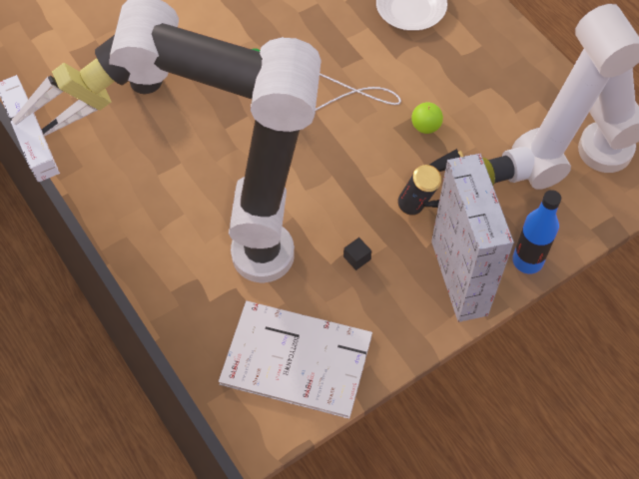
Tell me which of the point at (86, 410) and the bottle at (537, 235) is more distant from the lens. Tell me briefly. The point at (86, 410) is deeper.
Find the distance between the book at (297, 359) and the camera. Tell me briefly. The camera is 1.77 meters from the book at (297, 359).
The box at (470, 238) is how far from the camera? Tell me briefly. It's 1.61 meters away.
